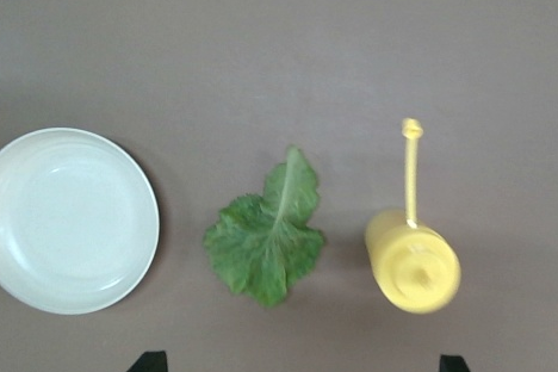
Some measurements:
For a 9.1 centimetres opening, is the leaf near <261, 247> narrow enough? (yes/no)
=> no
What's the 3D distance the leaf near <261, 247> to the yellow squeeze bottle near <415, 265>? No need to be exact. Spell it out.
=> twenty-one centimetres
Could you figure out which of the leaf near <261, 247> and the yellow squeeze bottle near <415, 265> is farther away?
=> the leaf
